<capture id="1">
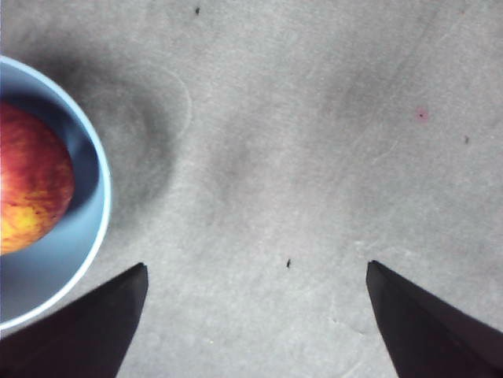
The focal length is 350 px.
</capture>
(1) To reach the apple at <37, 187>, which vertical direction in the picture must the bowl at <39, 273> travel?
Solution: Up.
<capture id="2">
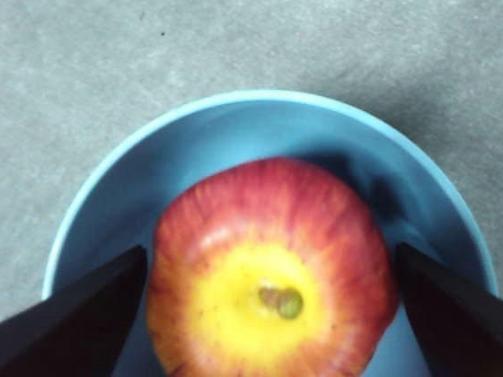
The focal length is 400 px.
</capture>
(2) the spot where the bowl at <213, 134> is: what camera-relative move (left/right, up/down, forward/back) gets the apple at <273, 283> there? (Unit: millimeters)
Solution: 19 millimeters to the left / 38 millimeters up / 30 millimeters forward.
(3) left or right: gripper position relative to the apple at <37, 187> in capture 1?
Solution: Right.
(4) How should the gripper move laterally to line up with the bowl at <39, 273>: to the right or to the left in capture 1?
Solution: Left.
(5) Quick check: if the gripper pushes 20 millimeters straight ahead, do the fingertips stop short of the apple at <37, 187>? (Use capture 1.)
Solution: Yes.
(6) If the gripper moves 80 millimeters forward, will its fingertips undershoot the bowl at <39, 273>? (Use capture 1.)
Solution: No.
